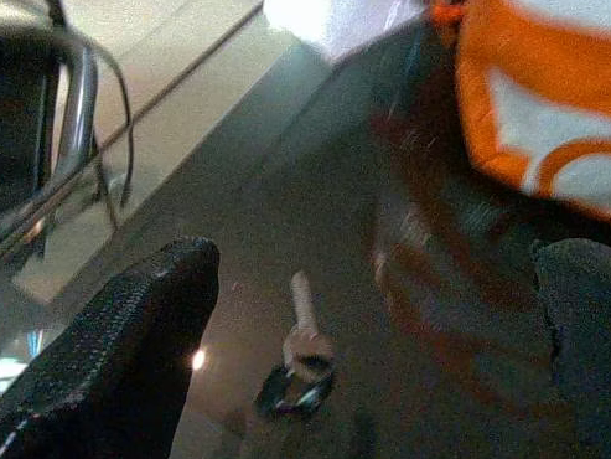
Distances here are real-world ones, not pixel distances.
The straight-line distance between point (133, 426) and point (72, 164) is 345 mm.
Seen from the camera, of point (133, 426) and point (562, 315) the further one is point (562, 315).
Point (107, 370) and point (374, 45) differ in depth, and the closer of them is point (107, 370).
